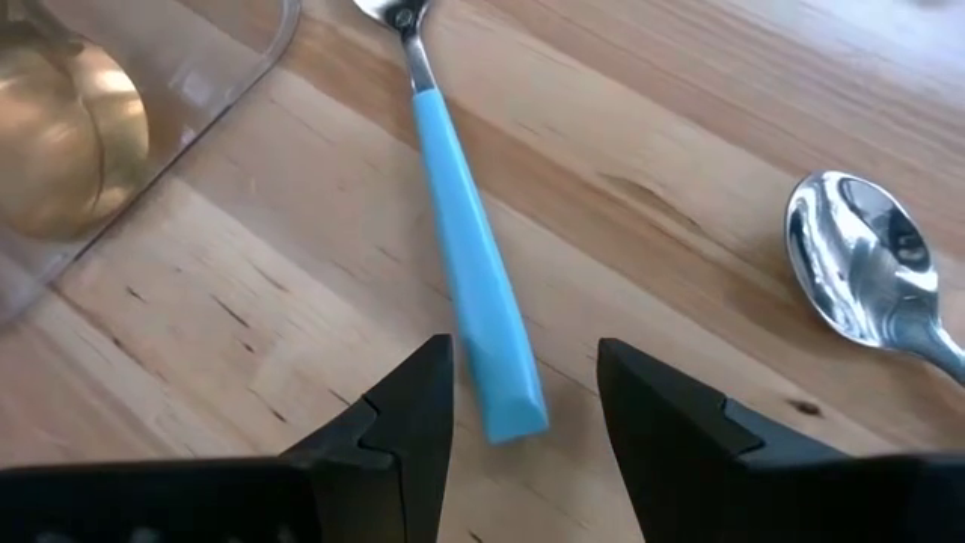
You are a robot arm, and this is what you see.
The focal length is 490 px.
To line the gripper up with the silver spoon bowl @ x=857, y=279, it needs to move 7.0 cm right.
